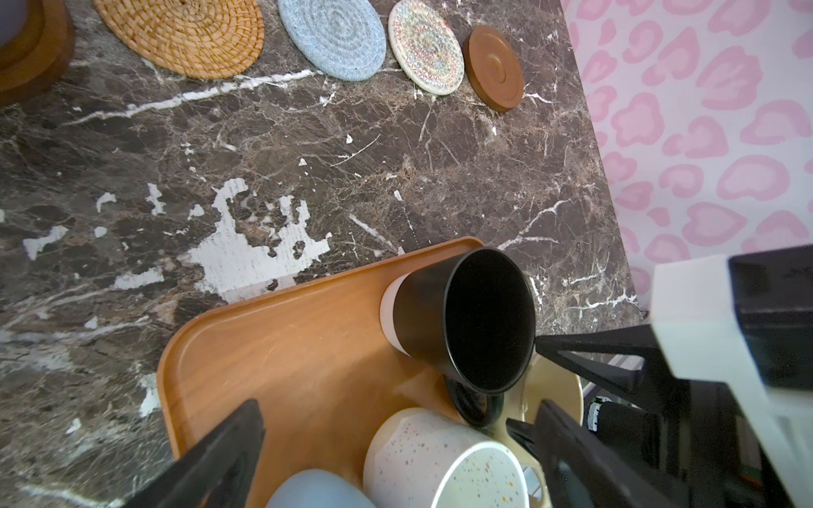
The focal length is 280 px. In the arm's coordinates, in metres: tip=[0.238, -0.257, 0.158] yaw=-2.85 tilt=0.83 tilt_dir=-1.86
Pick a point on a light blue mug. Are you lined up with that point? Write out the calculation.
Light blue mug: at (314, 487)
Going straight down, the gripper lands at: (294, 359)
Gap right in the picture ≈ 0.009 m
Gap up in the picture ≈ -0.070 m
Picture right, in the arm's axes = (cos(yaw), sin(yaw)) = (cos(-2.85), sin(-2.85)) = (-0.958, -0.287)
Picture up, in the arm's axes = (-sin(yaw), cos(yaw)) = (0.287, -0.958)
Move = gap right · picture right + gap up · picture up = 0.009 · (-0.958, -0.287) + (-0.070) · (0.287, -0.958) = (-0.029, 0.064) m
Goal = tip + move = (0.238, -0.257) + (-0.029, 0.064) = (0.209, -0.193) m
Length of the move = √((-0.029)² + 0.064²) = 0.070 m
Lined up (within 0.02 m)? 0.070 ≥ 0.02, so no
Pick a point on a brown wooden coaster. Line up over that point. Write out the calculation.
Brown wooden coaster: at (492, 62)
Going straight down, the gripper lands at: (294, 359)
Gap right in the picture ≈ 0.235 m
Gap up in the picture ≈ 0.346 m
Picture right, in the arm's axes = (cos(yaw), sin(yaw)) = (cos(-2.85), sin(-2.85)) = (-0.958, -0.287)
Picture up, in the arm's axes = (-sin(yaw), cos(yaw)) = (0.287, -0.958)
Move = gap right · picture right + gap up · picture up = 0.235 · (-0.958, -0.287) + 0.346 · (0.287, -0.958) = (-0.126, -0.399) m
Goal = tip + move = (0.238, -0.257) + (-0.126, -0.399) = (0.112, -0.656) m
Length of the move = √((-0.126)² + (-0.399)²) = 0.418 m
Lined up already (within 0.02 m)? 0.418 ≥ 0.02, so no
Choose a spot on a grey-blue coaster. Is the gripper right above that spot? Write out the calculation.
Grey-blue coaster: at (334, 28)
Going straight down, the gripper lands at: (294, 359)
Gap right in the picture ≈ 0.017 m
Gap up in the picture ≈ 0.281 m
Picture right, in the arm's axes = (cos(yaw), sin(yaw)) = (cos(-2.85), sin(-2.85)) = (-0.958, -0.287)
Picture up, in the arm's axes = (-sin(yaw), cos(yaw)) = (0.287, -0.958)
Move = gap right · picture right + gap up · picture up = 0.017 · (-0.958, -0.287) + 0.281 · (0.287, -0.958) = (0.064, -0.274) m
Goal = tip + move = (0.238, -0.257) + (0.064, -0.274) = (0.302, -0.531) m
Length of the move = √(0.064² + (-0.274)²) = 0.281 m
Lined up (within 0.02 m)? 0.281 ≥ 0.02, so no
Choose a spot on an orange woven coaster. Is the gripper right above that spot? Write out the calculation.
Orange woven coaster: at (199, 37)
Going straight down, the gripper lands at: (294, 359)
Gap right in the picture ≈ -0.084 m
Gap up in the picture ≈ 0.221 m
Picture right, in the arm's axes = (cos(yaw), sin(yaw)) = (cos(-2.85), sin(-2.85)) = (-0.958, -0.287)
Picture up, in the arm's axes = (-sin(yaw), cos(yaw)) = (0.287, -0.958)
Move = gap right · picture right + gap up · picture up = -0.084 · (-0.958, -0.287) + 0.221 · (0.287, -0.958) = (0.144, -0.188) m
Goal = tip + move = (0.238, -0.257) + (0.144, -0.188) = (0.382, -0.445) m
Length of the move = √(0.144² + (-0.188)²) = 0.237 m
Lined up (within 0.02 m)? 0.237 ≥ 0.02, so no
